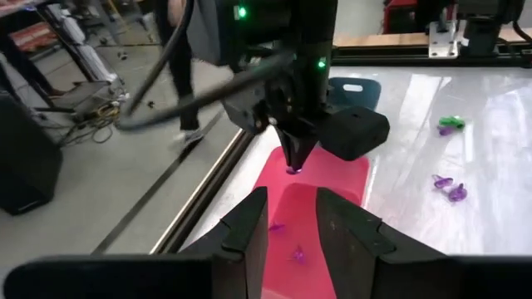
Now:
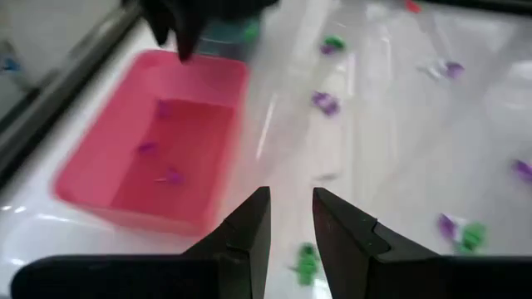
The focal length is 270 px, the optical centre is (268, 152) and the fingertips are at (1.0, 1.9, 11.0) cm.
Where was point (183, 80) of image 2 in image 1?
[305, 168]
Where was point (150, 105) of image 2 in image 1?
[278, 190]
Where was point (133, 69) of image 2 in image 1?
[268, 162]
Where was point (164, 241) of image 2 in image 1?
out of view
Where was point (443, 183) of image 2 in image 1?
out of view
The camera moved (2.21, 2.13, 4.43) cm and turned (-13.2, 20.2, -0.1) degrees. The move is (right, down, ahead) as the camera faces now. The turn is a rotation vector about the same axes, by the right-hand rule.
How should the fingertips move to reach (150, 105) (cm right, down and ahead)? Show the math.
Same point in image 1: (278, 190)
Lens distortion: small
Corrected for the turn = (278, 190) rotated by (13.2, -20.2, 0.1) degrees = (180, 127)
Shift in x = 180 - 150 = 30 px
Pixels from centre = 180 - 268 = -88 px
Depth = (focal length * move right - pixels from centre * move ahead) / shift = (270 * 2.21 - (-88) * 4.43) / 30 = (596.7 - (-389.84)) / 30 = 986.54 / 30 = 32.9 cm
Right of the camera = (x - centre x) * depth / focal length = (150 - 268) * 32.9 / 270 = -14.4 cm
Down from the camera = (y - centre y) * depth / focal length = (105 - 152) * 32.9 / 270 = -5.7 cm
From the fingertips = (right, down, depth) - fingertips = (-14.4, -5.7, 32.9) - (1.0, 1.9, 11.0) = (-15.4, -7.6, 21.9) cm
Between the fingers? no
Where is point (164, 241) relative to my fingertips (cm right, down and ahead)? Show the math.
Same point in image 1: out of view, so can't triangulate
Depth by eye: about 25.0 cm
Right of the camera = (x - centre x) * depth / focal length = (164 - 268) * 25.0 / 270 = -9.6 cm
Down from the camera = (y - centre y) * depth / focal length = (241 - 152) * 25.0 / 270 = 8.2 cm
From the fingertips = (right, down, depth) - fingertips = (-9.6, 8.2, 25.0) - (1.0, 1.9, 11.0) = (-10.6, 6.3, 14.0) cm
Between the fingers? no
